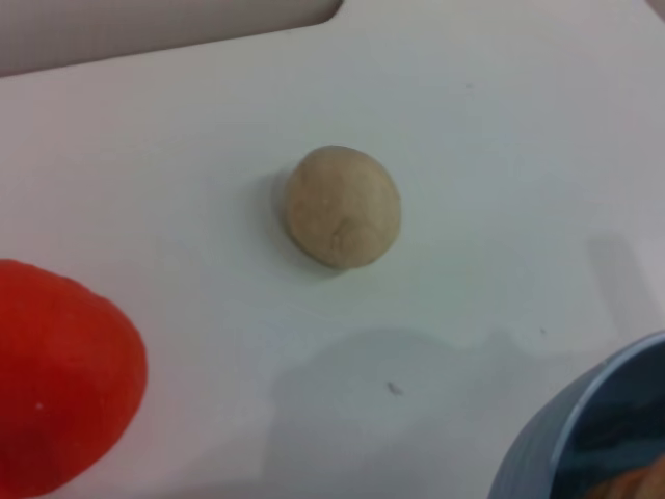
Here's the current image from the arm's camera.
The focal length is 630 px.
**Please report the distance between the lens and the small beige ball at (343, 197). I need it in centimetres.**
~29.5 cm.

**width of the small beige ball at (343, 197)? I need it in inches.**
~2.2 in.

